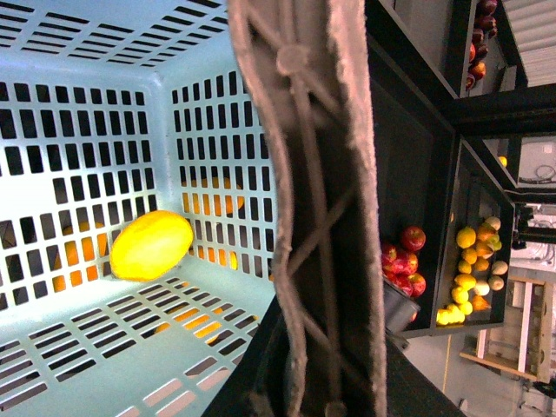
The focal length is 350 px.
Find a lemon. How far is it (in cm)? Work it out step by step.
Position in the image: (153, 246)
Opposite edges: (113, 274), (186, 219)
Size in the image = √((186 − 113)² + (274 − 219)²) = 91 px
Actual size ≈ 8.1 cm
Depth = focal length × actual size / size in the image = 350 × 8.1 / 91 = 31.2 cm
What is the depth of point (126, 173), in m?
0.315
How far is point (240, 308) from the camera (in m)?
0.301
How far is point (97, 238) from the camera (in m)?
0.303
